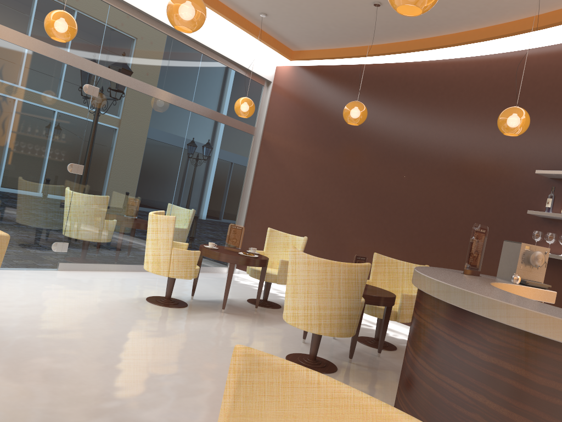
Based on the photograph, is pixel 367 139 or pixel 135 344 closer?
pixel 135 344

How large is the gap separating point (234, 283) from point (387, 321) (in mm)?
3237

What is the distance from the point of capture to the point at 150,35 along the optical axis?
664 centimetres

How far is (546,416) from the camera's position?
83.8 inches

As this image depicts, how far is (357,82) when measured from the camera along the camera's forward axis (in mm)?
7700

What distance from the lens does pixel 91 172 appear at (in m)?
6.28

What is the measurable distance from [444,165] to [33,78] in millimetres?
5181

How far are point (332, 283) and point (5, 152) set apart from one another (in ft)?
13.0

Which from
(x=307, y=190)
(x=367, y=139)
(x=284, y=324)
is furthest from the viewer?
(x=307, y=190)

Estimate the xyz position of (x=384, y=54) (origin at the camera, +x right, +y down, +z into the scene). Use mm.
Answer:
(1529, -2316, 7194)

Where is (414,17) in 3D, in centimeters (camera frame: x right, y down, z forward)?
(168, -243, 612)

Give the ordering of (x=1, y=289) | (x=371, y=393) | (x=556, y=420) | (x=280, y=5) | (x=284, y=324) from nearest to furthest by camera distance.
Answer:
(x=556, y=420) < (x=371, y=393) < (x=1, y=289) < (x=284, y=324) < (x=280, y=5)

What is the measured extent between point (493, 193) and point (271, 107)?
4.21 m

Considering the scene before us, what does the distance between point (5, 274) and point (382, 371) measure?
418 centimetres

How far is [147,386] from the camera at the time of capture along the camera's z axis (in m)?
3.22

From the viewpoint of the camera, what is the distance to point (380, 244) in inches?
279

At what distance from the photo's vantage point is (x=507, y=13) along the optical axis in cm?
553

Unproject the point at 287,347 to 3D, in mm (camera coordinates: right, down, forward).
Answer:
(67, 1337, 4773)

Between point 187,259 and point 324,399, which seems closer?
point 324,399

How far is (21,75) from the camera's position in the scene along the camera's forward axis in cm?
540

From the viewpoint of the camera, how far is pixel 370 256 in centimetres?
717

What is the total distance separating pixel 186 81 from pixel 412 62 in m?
3.35

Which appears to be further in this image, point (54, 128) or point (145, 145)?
point (145, 145)
